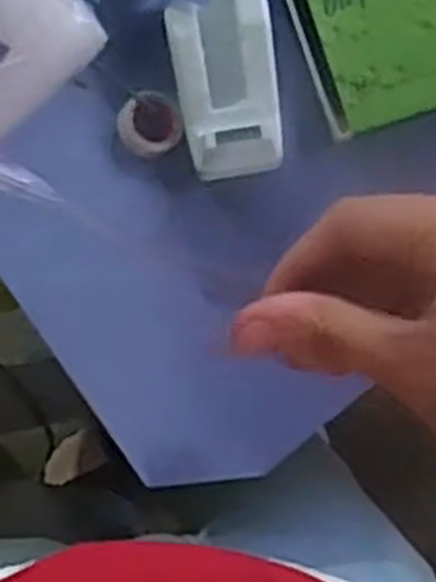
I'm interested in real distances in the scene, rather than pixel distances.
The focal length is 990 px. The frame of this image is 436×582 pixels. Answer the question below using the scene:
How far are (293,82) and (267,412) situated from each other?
0.18 m

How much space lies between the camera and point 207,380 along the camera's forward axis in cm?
52.2

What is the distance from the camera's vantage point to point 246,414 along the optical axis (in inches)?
20.44

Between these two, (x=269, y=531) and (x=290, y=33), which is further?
(x=269, y=531)

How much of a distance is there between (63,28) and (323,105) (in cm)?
31.9

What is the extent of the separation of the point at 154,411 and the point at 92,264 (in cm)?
8.4

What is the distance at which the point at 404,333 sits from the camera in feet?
0.88

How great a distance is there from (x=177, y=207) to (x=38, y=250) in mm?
82

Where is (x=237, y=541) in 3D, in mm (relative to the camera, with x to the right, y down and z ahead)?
(12, 153, 608)

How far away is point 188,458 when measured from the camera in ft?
1.66

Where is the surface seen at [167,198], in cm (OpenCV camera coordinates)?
(-2.8, -5.1, 54.3)

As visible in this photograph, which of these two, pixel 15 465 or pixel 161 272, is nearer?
pixel 161 272

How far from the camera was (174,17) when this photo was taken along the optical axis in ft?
1.69

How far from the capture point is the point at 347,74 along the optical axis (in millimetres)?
548

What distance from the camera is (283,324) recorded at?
28.1cm

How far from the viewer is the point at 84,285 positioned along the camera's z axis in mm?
517

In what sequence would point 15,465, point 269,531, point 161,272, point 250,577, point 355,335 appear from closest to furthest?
point 355,335, point 250,577, point 161,272, point 269,531, point 15,465

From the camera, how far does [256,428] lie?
0.52 meters

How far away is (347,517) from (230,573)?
0.18 m

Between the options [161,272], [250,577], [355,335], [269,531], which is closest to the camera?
[355,335]

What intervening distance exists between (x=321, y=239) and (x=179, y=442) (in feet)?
0.79

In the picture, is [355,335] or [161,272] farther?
[161,272]

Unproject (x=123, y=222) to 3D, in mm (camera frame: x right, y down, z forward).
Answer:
(-51, -37, 533)
